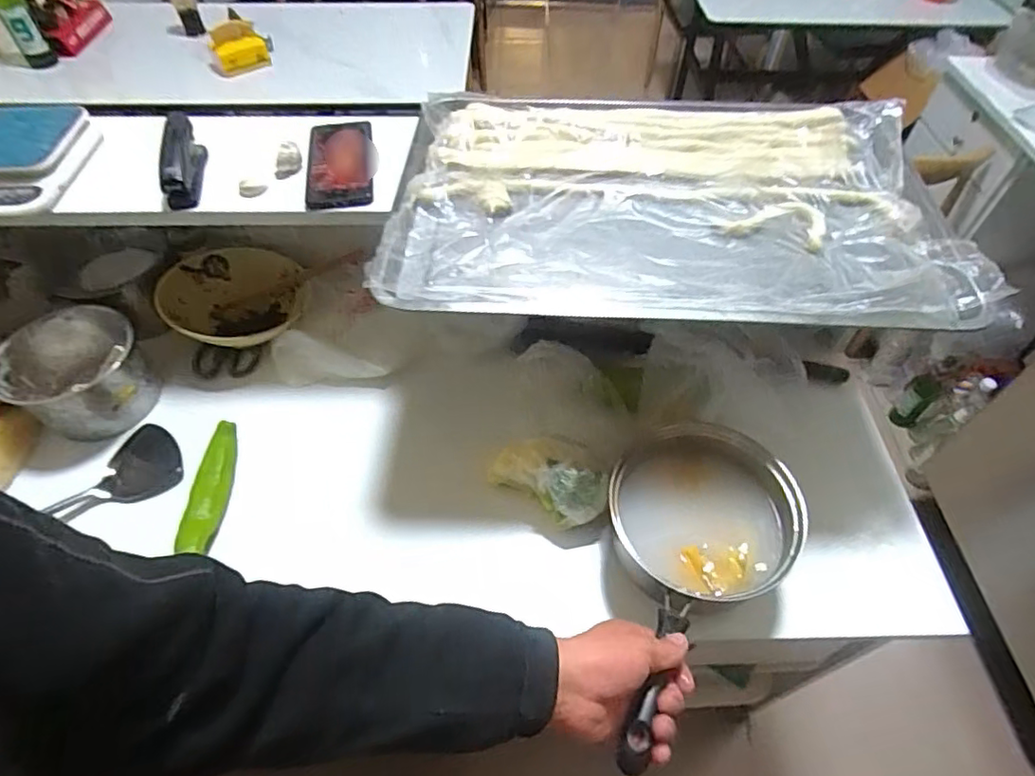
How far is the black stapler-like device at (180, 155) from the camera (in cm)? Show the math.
Opposite edges: (186, 114), (177, 211)
Physical size ≈ 10.9 cm
Apparent size = √((186 − 177)² + (211 − 114)²) = 97 px
Focal length ≈ 580 px
Distance from the camera = focal length × physical size / apparent size = 580 × 10.9 / 97 = 65.2 cm
